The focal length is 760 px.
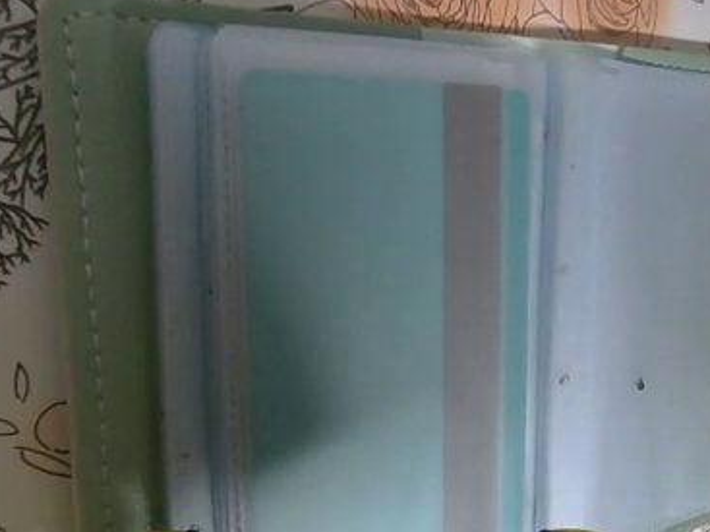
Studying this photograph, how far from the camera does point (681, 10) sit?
0.157 m

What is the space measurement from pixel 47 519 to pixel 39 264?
35mm

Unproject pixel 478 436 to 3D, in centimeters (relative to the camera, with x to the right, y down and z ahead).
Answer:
(2.1, 2.9, 12.9)

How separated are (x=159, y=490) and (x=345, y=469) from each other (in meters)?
0.028

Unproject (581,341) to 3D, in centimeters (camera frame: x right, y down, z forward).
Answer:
(4.3, 1.4, 14.1)

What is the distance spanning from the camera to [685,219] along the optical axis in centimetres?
15.6

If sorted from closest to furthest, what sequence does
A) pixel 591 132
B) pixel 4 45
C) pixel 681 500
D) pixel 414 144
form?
pixel 4 45
pixel 414 144
pixel 591 132
pixel 681 500

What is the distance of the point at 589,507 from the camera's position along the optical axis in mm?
148

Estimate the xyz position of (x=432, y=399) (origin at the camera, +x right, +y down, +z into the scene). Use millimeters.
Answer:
(13, 22, 122)

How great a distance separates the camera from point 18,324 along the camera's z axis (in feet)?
0.317

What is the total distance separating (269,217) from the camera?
0.342ft

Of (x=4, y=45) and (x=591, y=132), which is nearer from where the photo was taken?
(x=4, y=45)

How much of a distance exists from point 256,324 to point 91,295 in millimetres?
22

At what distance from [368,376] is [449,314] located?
18mm

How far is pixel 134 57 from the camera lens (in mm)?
97

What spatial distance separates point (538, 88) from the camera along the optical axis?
12.9 centimetres

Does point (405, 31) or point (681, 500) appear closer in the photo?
point (405, 31)

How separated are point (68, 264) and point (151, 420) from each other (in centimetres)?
2.4

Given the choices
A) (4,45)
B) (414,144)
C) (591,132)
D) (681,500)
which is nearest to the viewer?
(4,45)

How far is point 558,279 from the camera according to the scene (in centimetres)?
13.6

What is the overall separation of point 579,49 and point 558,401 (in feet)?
0.213

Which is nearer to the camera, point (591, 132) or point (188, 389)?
point (188, 389)

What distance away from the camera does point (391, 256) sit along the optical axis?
115mm
